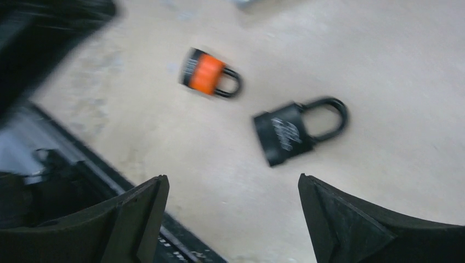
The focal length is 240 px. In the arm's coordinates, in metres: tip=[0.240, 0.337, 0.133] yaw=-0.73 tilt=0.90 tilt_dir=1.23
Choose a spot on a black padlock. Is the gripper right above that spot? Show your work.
Black padlock: at (286, 141)
Going straight down, the gripper lands at: (275, 161)
Gap right in the picture ≈ 0.010 m
Gap up in the picture ≈ 0.020 m
Picture right, in the arm's axes = (cos(yaw), sin(yaw)) = (cos(-0.73), sin(-0.73)) = (0.745, -0.667)
Picture up, in the arm's axes = (-sin(yaw), cos(yaw)) = (0.667, 0.745)
Move = gap right × picture right + gap up × picture up = 0.010 × (0.745, -0.667) + 0.020 × (0.667, 0.745) = (0.021, 0.008) m
Target = tip + move = (0.240, 0.337) + (0.021, 0.008) = (0.261, 0.345) m
Length of the move = √(0.021² + 0.008²) = 0.022 m
Lined up (within 0.02 m)? 0.022 ≥ 0.02, so no
